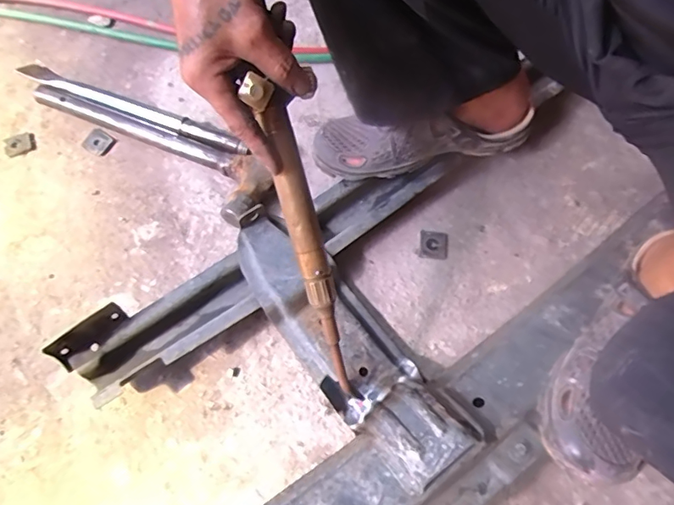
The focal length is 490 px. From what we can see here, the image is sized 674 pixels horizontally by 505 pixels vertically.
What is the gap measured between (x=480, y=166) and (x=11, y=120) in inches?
25.19

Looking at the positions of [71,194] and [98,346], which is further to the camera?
[71,194]

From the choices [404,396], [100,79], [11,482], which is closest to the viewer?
[404,396]

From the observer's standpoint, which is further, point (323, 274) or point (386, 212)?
point (386, 212)

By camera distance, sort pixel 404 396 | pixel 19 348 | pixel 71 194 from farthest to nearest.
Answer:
pixel 71 194 → pixel 19 348 → pixel 404 396

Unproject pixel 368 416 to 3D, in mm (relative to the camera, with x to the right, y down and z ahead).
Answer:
(32, 167, 502)

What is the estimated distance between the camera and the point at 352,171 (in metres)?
0.573

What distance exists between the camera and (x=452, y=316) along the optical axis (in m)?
0.566

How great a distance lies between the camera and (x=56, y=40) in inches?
28.73

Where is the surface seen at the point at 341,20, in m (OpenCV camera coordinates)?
(0.004, -0.200, 0.425)

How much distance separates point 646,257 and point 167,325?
0.495m

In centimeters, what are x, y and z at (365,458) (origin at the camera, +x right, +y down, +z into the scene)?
(2.7, 18.8, 44.9)

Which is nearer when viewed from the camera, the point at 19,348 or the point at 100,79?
the point at 19,348

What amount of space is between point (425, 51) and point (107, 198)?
431 mm

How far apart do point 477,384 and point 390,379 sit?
0.301ft

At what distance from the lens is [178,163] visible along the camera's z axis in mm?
652

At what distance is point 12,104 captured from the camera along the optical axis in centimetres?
69.1

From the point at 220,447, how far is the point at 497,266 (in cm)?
37.6

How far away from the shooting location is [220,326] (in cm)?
52.4

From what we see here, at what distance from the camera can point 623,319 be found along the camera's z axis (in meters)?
0.435

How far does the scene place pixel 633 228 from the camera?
1.803 feet

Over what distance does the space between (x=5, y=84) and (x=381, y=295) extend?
605 millimetres

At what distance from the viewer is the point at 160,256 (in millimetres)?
603
